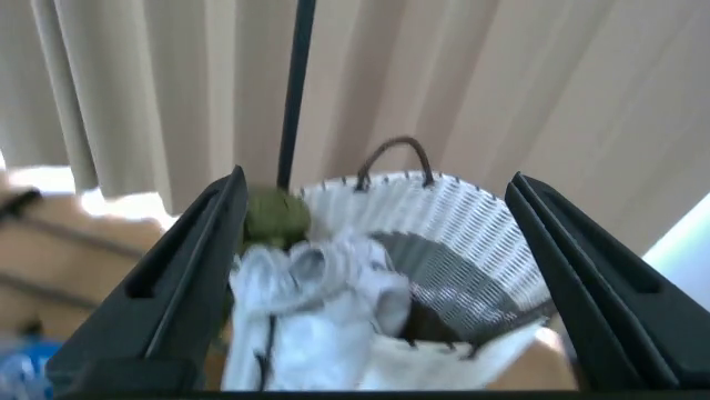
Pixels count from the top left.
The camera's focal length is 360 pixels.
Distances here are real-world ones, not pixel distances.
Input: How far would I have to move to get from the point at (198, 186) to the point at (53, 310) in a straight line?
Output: 39.4 cm
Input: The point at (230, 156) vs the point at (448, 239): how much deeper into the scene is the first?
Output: 19.6 cm
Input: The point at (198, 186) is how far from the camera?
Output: 93.5 cm
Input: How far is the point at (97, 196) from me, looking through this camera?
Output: 94.2 cm
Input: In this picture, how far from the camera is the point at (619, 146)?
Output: 68.4 cm
